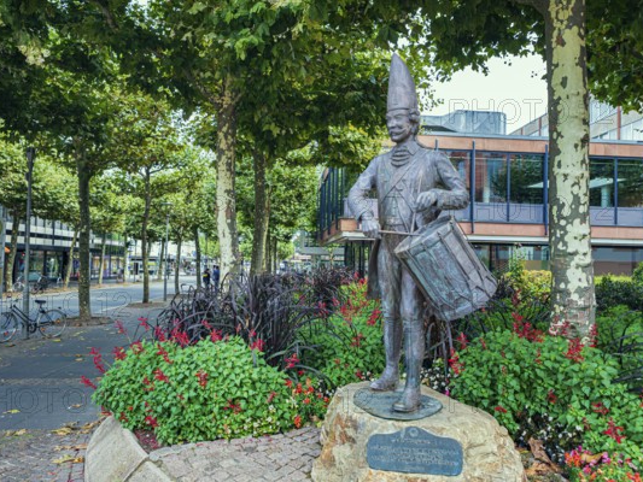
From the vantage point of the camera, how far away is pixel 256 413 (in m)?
4.26

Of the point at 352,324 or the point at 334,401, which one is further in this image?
the point at 352,324

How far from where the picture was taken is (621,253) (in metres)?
24.5

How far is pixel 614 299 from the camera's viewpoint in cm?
870

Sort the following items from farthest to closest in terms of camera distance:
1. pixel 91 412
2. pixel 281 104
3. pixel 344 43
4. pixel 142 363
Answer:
pixel 281 104
pixel 344 43
pixel 91 412
pixel 142 363

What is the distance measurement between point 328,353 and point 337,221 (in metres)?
18.3

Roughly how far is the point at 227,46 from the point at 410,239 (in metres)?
3.14

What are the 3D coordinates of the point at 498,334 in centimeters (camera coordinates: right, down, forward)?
(170, 89, 462)

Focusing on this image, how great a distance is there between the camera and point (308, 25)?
496 centimetres

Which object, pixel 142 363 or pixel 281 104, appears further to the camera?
pixel 281 104

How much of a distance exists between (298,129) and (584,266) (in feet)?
21.5

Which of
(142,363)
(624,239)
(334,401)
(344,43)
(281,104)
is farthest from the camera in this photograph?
(624,239)

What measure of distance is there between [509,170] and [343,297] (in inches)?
682

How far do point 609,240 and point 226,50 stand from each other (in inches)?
924

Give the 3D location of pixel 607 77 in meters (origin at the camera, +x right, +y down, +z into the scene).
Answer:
(5.29, -3.03, 8.93)

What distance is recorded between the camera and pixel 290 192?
26.2 metres

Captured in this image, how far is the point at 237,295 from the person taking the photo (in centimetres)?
608

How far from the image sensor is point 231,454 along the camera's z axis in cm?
386

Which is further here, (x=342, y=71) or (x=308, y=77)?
(x=342, y=71)

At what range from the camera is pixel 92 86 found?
427 inches

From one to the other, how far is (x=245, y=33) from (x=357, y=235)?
16.0m

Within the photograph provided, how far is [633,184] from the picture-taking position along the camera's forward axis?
943 inches

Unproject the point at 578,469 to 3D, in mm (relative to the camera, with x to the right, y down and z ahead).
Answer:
(1768, 1573, 3320)
